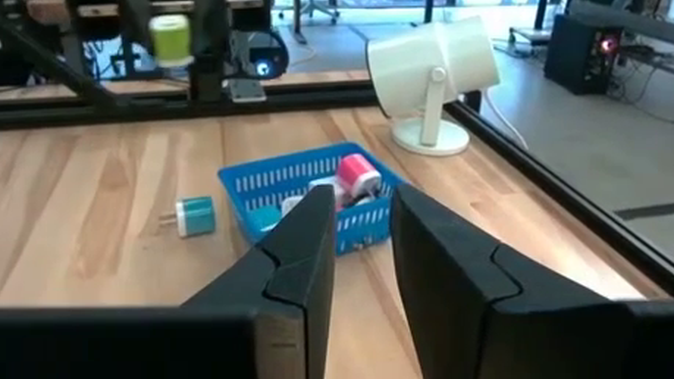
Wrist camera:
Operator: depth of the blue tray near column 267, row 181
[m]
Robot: 0.468
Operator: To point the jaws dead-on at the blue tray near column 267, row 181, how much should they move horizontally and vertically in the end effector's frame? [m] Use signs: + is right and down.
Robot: (-0.068, 0.158)
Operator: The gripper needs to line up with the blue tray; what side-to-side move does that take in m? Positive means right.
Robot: -0.068
